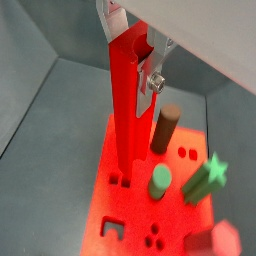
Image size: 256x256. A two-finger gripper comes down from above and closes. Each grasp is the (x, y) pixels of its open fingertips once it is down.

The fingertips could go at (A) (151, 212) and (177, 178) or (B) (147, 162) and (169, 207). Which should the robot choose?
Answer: B

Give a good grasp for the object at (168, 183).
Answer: [[146, 172], [169, 196]]

